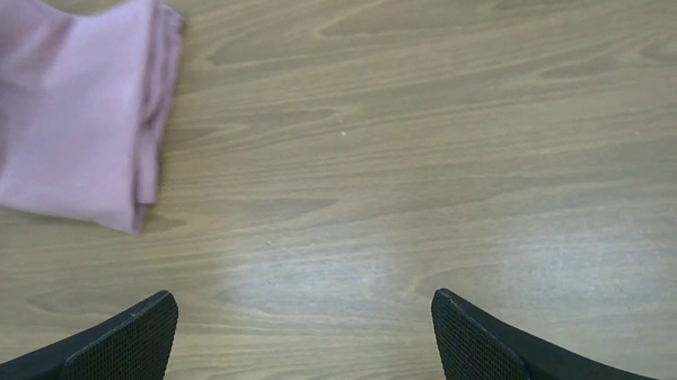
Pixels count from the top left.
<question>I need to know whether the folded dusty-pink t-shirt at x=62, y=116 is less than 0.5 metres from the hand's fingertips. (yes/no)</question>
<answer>yes</answer>
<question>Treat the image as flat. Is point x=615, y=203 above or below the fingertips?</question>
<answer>above</answer>
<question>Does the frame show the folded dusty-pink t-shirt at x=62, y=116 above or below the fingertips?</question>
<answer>above</answer>
